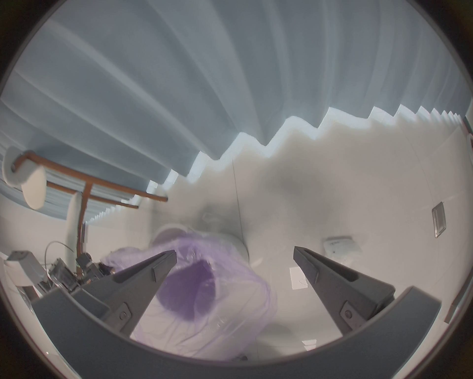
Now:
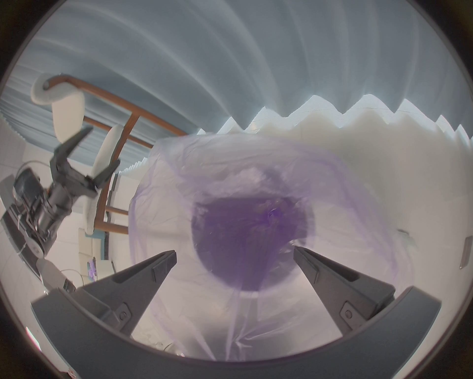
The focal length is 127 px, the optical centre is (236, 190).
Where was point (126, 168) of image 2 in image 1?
[92, 218]
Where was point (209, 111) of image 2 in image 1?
[154, 164]
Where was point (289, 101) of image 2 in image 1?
[215, 147]
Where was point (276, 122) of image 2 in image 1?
[211, 164]
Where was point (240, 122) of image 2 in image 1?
[181, 171]
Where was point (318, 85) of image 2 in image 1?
[239, 125]
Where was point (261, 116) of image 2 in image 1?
[198, 161]
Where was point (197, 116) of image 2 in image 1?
[144, 171]
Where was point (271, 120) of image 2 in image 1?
[207, 164]
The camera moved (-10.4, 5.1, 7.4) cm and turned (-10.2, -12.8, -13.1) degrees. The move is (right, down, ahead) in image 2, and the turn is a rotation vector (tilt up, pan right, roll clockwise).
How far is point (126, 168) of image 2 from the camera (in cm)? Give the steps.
Match in image 1: (92, 218)
Lens distortion: too large to triangulate
Depth ≈ 186.1 cm
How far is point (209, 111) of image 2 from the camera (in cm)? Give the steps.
Match in image 1: (154, 164)
Lens distortion: too large to triangulate
Depth ≈ 51.2 cm
